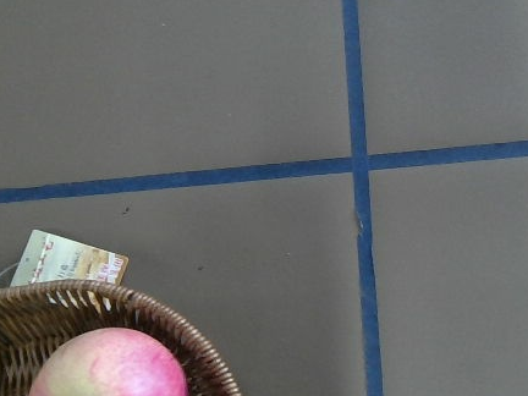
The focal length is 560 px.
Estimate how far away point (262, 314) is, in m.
0.367
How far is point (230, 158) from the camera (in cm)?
37.5
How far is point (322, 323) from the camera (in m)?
0.362
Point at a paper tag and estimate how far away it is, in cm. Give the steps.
Location: (53, 257)
Edges: (21, 258), (124, 255)
Size in pixels = √((124 − 21)² + (258 − 255)²) = 103 px
Physical size ≈ 7.1 cm
Distance = focal length × physical size ÷ size in pixels = 560 × 7.1 ÷ 103 = 38.6 cm
